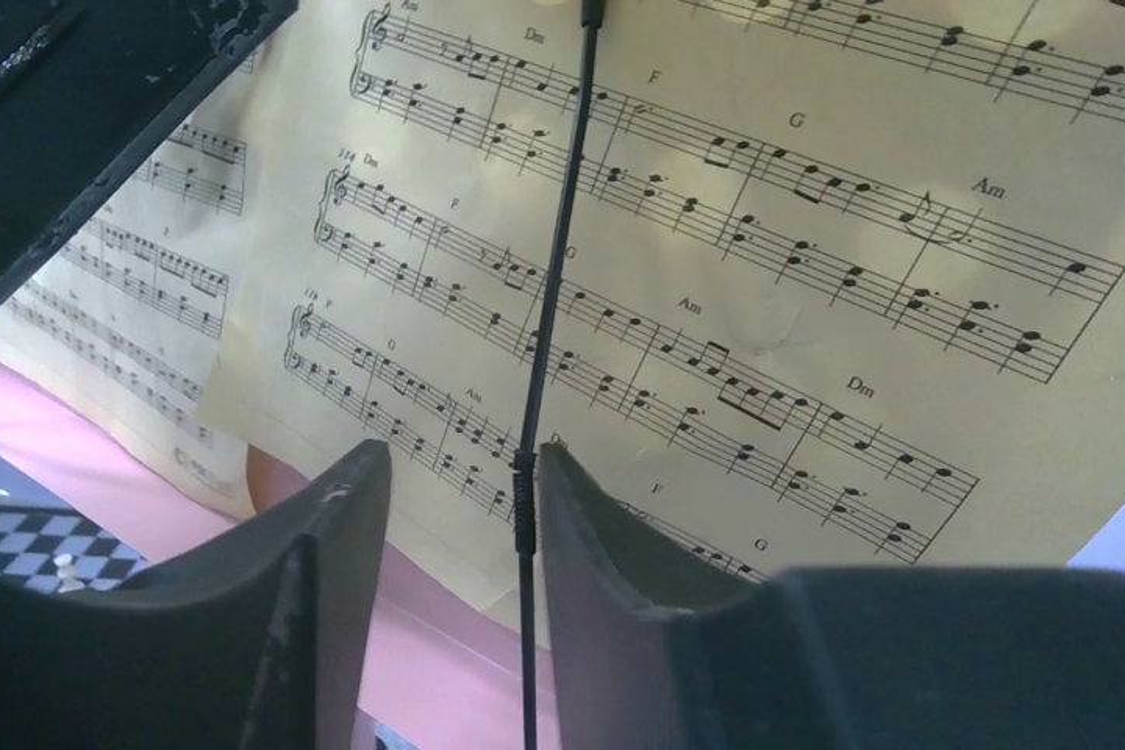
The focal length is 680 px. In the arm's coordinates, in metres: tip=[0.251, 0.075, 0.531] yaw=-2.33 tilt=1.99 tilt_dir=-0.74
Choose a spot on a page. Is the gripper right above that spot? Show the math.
Page: at (107, 328)
Where the gripper would land: (450, 713)
Error right in the picture ≈ -0.134 m
Error up in the picture ≈ 0.107 m
Picture right, in the arm's axes = (cos(yaw), sin(yaw)) = (cos(-2.33), sin(-2.33)) = (-0.688, -0.725)
Picture up, in the arm's axes = (-sin(yaw), cos(yaw)) = (0.725, -0.688)
Move = error right · picture right + error up · picture up = -0.134 · (-0.688, -0.725) + 0.107 · (0.725, -0.688) = (0.170, 0.024) m
New position = tip + move = (0.251, 0.075) + (0.170, 0.024) = (0.421, 0.099) m
Distance to move = √(0.170² + 0.024²) = 0.172 m
Lined up (within 0.02 m)? 0.172 ≥ 0.02, so no
